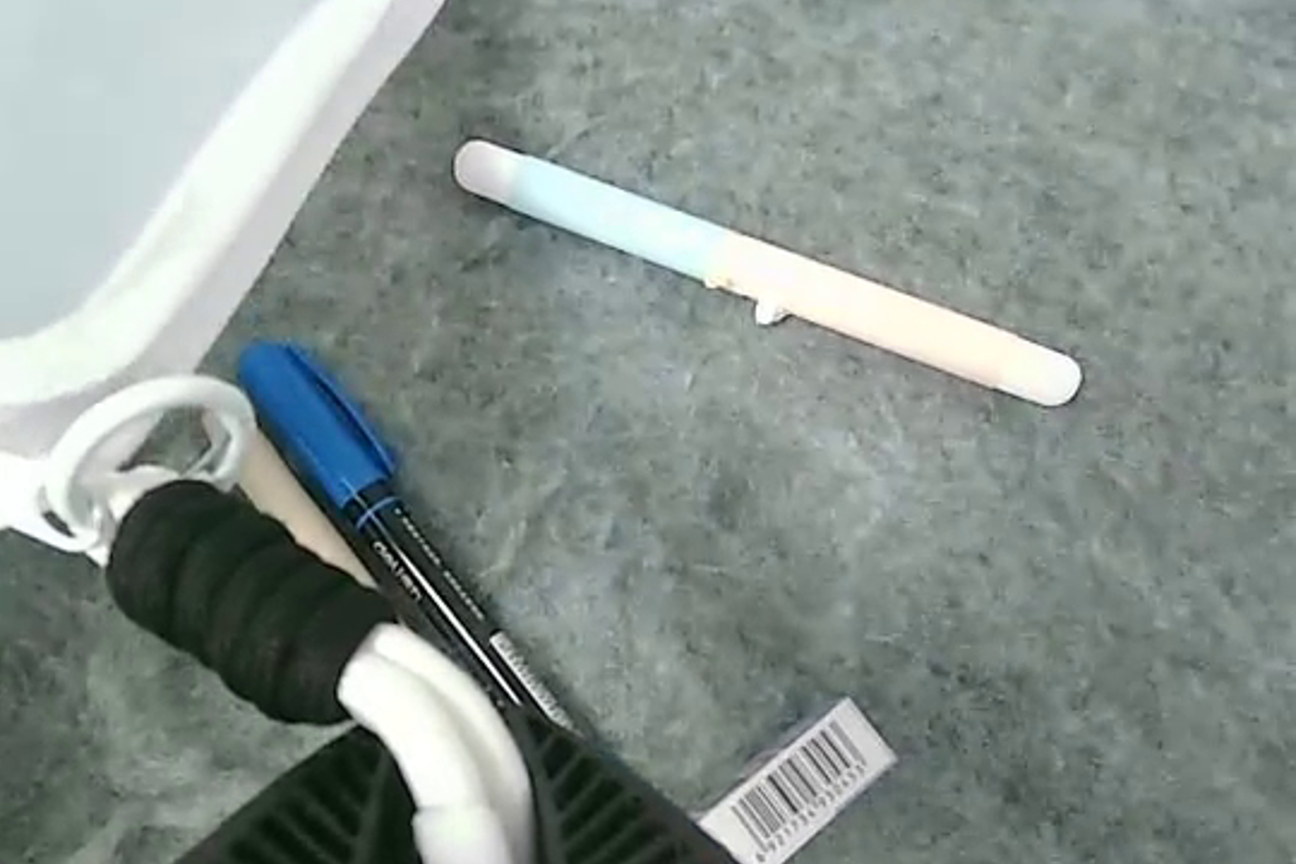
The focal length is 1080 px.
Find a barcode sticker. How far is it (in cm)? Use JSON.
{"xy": [798, 786], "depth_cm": 20.1}
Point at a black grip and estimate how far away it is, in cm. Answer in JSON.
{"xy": [260, 610], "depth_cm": 11.5}
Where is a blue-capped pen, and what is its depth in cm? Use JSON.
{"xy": [330, 440], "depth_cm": 22.6}
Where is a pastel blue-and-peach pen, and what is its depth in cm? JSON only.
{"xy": [769, 274], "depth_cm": 23.6}
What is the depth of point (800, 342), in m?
0.239
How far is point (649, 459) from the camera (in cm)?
23.3
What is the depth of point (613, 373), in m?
0.238
